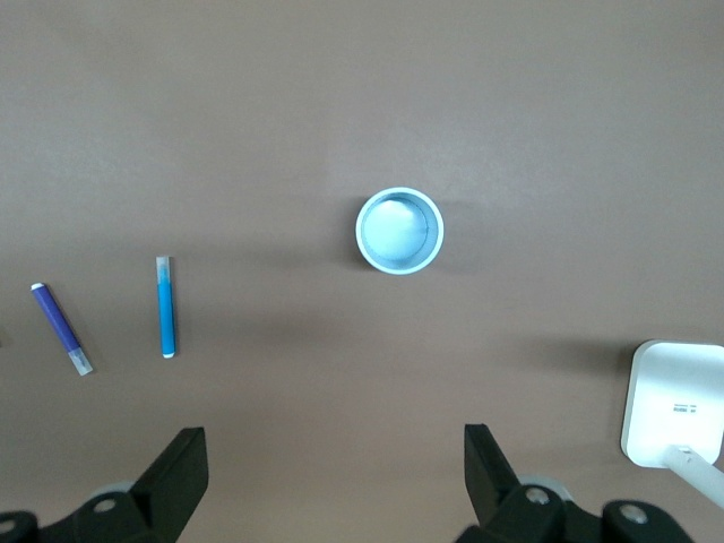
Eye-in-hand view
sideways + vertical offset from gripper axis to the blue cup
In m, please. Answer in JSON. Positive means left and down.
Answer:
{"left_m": -0.059, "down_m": -0.067}
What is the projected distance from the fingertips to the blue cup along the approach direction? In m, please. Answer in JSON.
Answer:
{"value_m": 0.388}
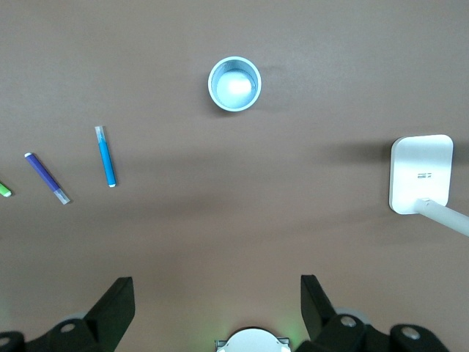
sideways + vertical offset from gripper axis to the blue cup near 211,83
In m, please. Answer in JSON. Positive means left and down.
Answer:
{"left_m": 0.028, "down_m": -0.182}
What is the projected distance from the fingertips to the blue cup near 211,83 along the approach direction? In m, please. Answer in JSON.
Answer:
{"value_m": 0.344}
